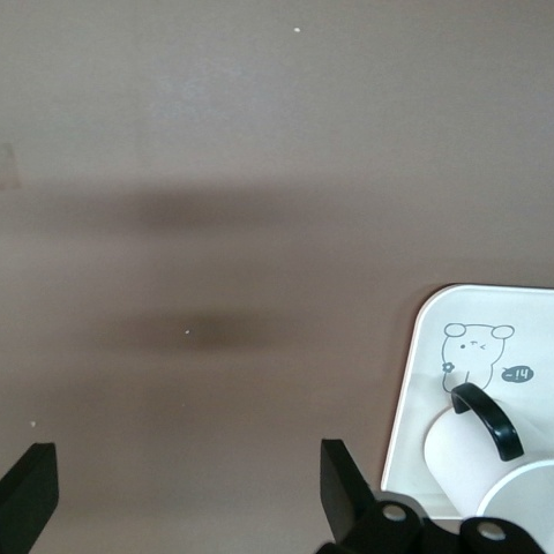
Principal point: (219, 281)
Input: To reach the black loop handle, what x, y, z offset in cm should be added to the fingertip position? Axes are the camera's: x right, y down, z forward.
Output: [19.3, 2.3, 16.3]
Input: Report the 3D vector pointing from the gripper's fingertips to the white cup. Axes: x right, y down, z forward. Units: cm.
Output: [27.0, 11.0, 18.4]
